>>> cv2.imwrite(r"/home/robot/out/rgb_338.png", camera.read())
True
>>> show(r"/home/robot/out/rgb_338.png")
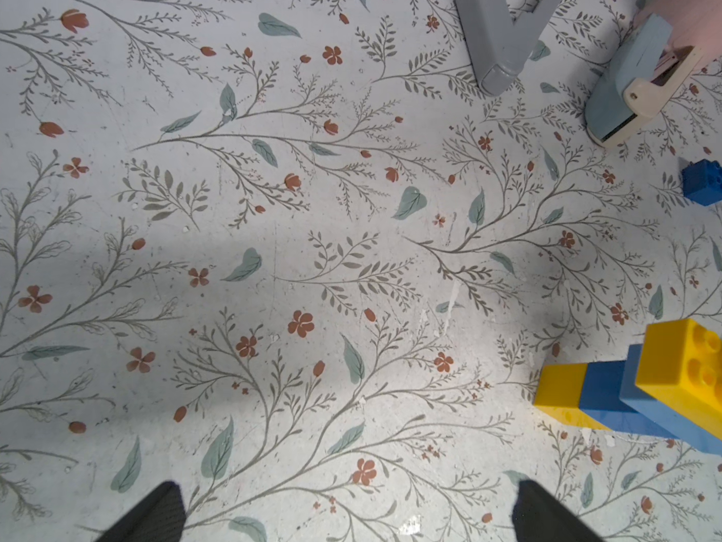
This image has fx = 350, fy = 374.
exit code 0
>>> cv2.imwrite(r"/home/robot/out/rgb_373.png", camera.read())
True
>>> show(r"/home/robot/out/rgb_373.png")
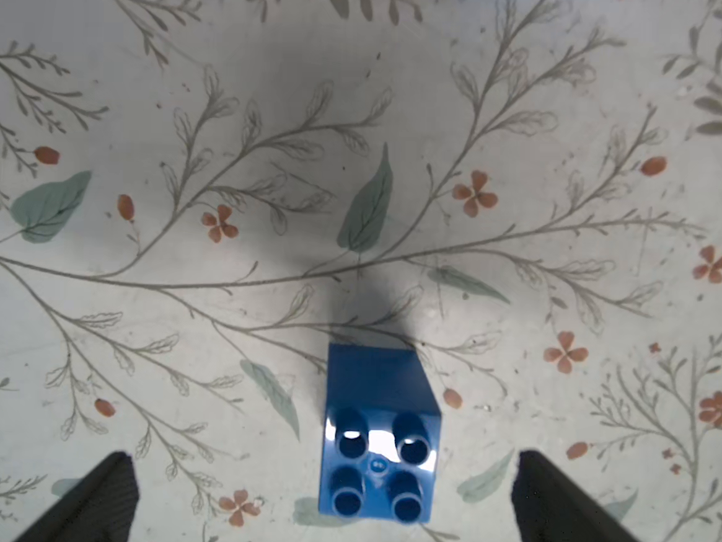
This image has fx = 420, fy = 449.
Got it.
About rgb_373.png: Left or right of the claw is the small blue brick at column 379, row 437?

right

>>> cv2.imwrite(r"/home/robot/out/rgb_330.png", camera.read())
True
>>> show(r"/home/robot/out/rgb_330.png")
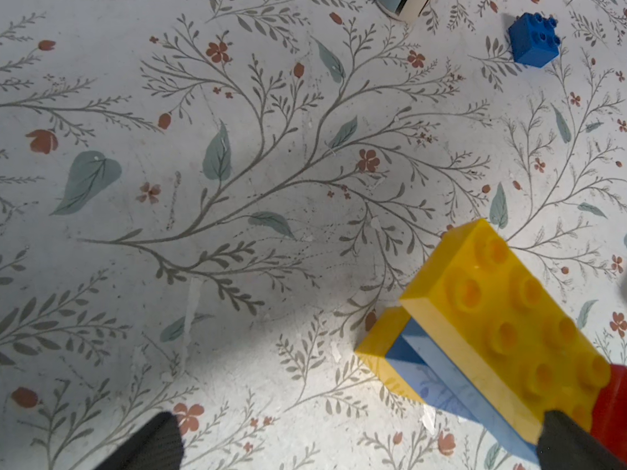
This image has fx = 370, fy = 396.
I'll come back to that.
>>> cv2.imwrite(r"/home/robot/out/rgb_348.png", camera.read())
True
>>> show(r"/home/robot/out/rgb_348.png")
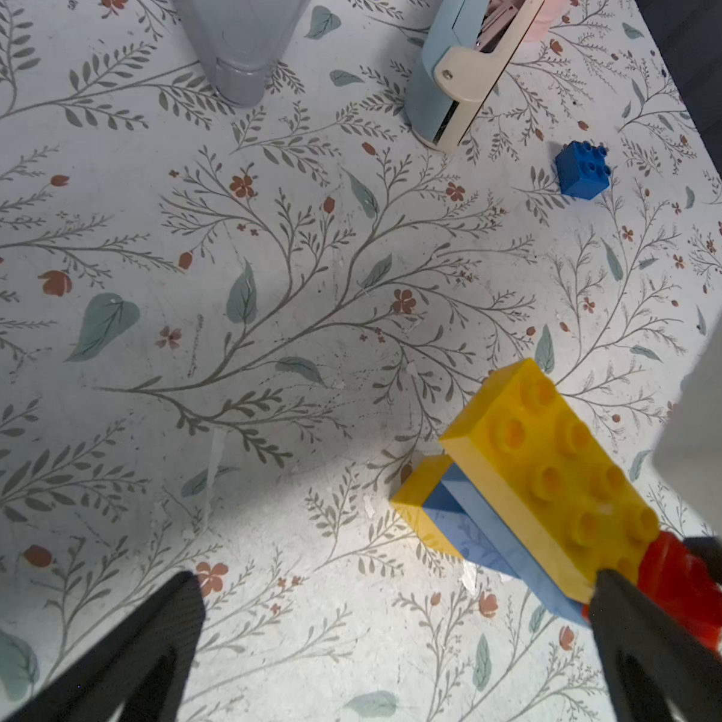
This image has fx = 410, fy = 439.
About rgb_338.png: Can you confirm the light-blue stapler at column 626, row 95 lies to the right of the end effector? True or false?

true

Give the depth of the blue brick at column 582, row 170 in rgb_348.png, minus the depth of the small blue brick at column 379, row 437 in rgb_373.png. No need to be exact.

0.19 m

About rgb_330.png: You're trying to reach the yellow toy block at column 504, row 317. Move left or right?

right

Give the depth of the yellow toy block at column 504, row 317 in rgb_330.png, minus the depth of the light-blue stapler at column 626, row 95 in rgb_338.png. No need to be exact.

-0.18 m

